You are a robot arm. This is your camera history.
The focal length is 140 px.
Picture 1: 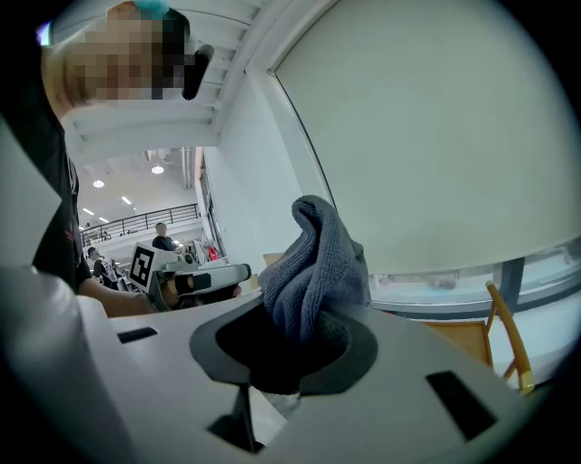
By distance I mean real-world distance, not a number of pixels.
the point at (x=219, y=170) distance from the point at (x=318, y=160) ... 1.76 m
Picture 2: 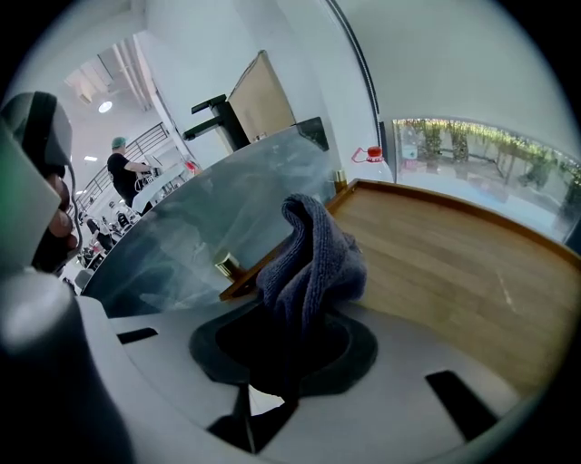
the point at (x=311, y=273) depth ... 0.08 m
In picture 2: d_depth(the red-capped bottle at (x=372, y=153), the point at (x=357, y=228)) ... 0.09 m
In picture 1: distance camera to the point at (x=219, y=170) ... 1.93 m
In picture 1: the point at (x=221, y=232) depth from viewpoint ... 2.52 m
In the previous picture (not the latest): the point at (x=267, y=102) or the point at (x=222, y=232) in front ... the point at (x=267, y=102)
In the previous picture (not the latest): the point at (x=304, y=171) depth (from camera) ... 0.78 m
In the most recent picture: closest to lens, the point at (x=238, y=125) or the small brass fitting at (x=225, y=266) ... the small brass fitting at (x=225, y=266)
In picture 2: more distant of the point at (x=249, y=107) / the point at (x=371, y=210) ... the point at (x=249, y=107)
